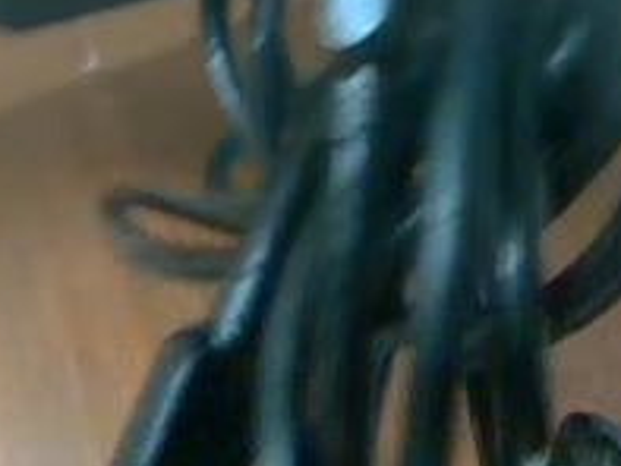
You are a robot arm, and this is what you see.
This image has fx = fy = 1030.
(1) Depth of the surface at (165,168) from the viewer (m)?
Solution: Around 0.825 m.
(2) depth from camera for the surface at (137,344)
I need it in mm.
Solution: The depth is 646 mm.
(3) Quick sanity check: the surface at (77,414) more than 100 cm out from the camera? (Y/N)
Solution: N
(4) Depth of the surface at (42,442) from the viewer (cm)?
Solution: Approximately 58.9 cm.
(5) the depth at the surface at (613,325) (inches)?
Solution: 22.7 in or so.
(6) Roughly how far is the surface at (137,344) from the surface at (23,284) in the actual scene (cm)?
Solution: It comes to 13.1 cm.
